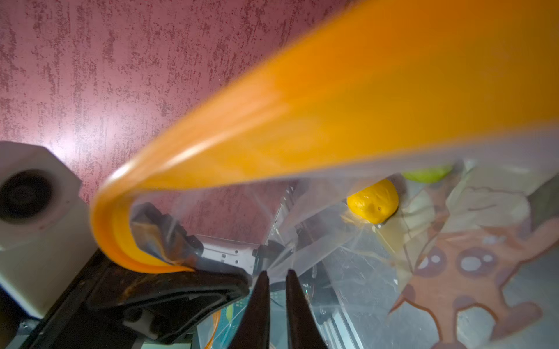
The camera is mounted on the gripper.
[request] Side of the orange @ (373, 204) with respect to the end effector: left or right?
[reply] Right, no doubt.
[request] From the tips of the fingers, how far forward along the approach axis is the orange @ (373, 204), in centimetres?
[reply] 18.5 cm forward.
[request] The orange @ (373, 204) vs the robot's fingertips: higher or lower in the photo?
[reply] In the photo, the orange @ (373, 204) appears higher than the robot's fingertips.
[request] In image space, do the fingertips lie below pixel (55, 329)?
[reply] No.
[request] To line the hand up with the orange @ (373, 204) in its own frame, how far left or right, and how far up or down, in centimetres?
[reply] It's 14.7 cm right and 8.8 cm down.
